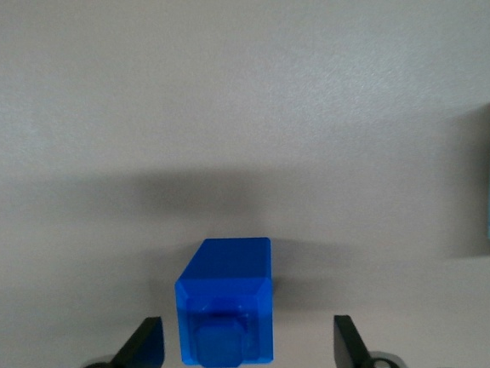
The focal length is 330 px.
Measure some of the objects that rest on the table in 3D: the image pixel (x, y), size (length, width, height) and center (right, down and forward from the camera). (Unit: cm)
1. blue plastic block: [224, 296], [4.5, 4.5, 7.5], [-0.8, 6.1, 18.2] cm

